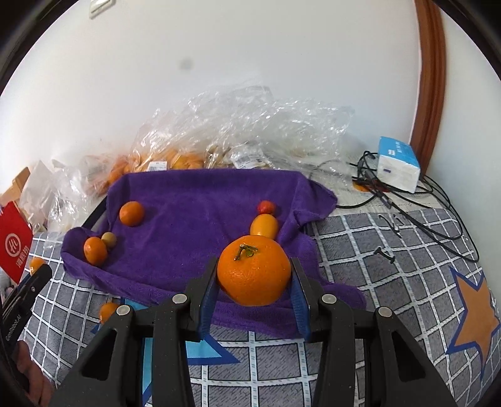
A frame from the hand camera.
> If they were exactly equal in size, which would fill more of the frame: the large orange at pixel 253,265 or the small red fruit at pixel 266,207?
the large orange
> Using a depth slice that isolates whichever of the large orange at pixel 253,265 and the small red fruit at pixel 266,207 is nearer, would the slice contain the small red fruit at pixel 266,207?
no
